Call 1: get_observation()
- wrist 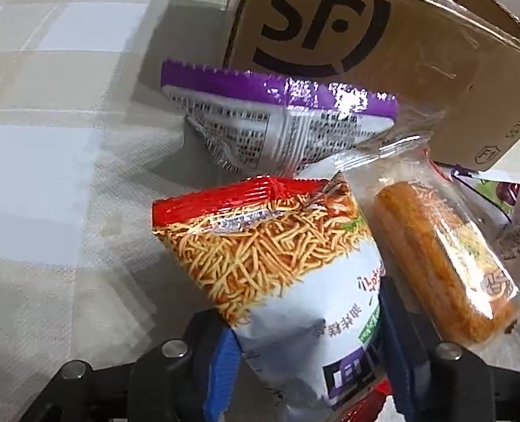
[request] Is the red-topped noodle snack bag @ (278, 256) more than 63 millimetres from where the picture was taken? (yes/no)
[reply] yes
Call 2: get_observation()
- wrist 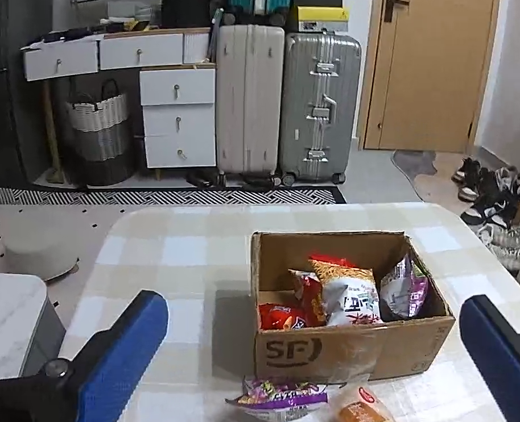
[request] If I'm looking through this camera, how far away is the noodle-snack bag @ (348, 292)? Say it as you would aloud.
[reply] three hundred sixty-one millimetres
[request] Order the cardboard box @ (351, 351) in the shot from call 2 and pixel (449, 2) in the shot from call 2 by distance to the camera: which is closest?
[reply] the cardboard box @ (351, 351) in the shot from call 2
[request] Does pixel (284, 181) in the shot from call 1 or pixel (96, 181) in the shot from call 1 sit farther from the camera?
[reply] pixel (96, 181) in the shot from call 1
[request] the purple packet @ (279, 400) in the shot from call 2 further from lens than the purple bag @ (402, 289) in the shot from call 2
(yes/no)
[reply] no
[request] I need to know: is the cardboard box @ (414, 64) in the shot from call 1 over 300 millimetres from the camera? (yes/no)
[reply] no
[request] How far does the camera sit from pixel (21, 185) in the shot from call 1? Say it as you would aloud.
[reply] one hundred forty-five millimetres
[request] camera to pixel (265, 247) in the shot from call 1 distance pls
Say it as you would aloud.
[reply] ninety-five millimetres
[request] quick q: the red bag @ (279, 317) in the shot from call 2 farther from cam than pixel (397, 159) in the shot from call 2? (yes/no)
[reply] no
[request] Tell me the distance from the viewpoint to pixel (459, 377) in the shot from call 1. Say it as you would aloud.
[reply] sixty-one millimetres
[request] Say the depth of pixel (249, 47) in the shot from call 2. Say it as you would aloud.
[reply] one thousand four hundred sixty-two millimetres
